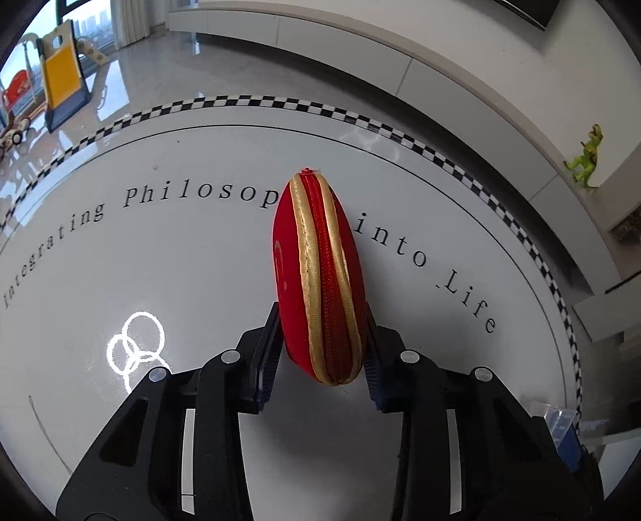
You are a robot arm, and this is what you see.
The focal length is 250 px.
Which one is closer to the lens, the spot at pixel (309,174) or the spot at pixel (191,221), in this image? -> The spot at pixel (309,174).
What's the z-distance of the spot at pixel (177,136) from the camera, in cm? No need to be exact. -> Approximately 17 cm.
Depth of the spot at pixel (287,222) from the viewer, in cm? No need to be exact. -> Approximately 9 cm.
